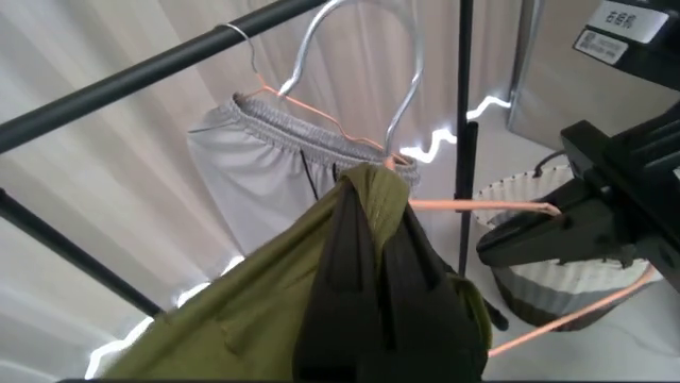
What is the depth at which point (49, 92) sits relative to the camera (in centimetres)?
81.5

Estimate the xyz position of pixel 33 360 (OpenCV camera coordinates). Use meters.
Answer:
(-1.074, 0.591, 1.212)

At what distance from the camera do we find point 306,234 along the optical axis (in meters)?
0.123

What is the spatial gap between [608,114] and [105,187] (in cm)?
186.6

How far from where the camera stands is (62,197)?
100.4 cm

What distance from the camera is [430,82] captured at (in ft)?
5.211

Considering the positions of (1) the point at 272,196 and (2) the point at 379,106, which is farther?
(2) the point at 379,106

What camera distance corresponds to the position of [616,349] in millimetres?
1049

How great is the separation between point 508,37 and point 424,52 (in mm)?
499

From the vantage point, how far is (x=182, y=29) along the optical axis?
0.903 m

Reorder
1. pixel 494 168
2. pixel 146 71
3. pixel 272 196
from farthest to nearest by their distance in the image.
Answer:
pixel 494 168 > pixel 272 196 > pixel 146 71

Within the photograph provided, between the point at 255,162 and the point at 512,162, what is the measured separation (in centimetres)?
145.0

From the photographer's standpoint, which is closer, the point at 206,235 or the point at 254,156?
the point at 254,156

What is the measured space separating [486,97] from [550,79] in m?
0.394

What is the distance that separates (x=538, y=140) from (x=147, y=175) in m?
1.721

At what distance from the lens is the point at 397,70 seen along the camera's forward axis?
1458 millimetres

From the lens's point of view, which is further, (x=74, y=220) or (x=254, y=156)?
(x=74, y=220)

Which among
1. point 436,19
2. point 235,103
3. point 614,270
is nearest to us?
point 235,103

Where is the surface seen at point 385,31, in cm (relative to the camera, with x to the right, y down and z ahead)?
(17.4, -60.4, 130.1)

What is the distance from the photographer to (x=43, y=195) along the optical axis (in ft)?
3.179

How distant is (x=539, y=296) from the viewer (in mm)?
957

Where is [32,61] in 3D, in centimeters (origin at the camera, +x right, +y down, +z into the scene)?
(-68.5, -29.3, 76.9)

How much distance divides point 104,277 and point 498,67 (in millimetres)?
1857
